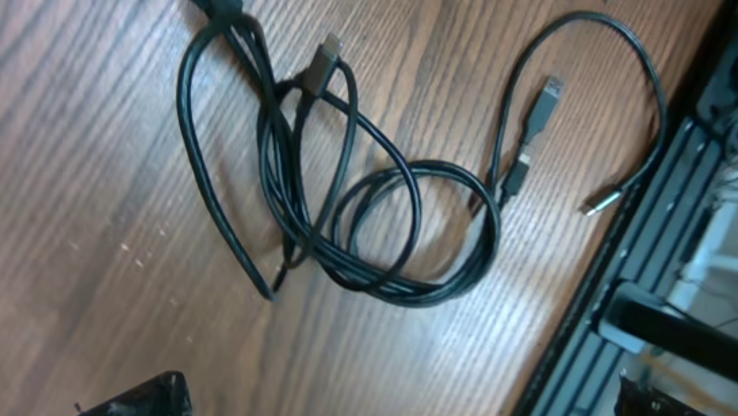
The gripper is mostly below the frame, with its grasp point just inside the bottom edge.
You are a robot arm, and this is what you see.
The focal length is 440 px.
TCP centering move for the small plug at column 322, row 65	left by 43 mm, then up by 55 mm
fingertip advance needed to reach the small plug at column 322, row 65	165 mm
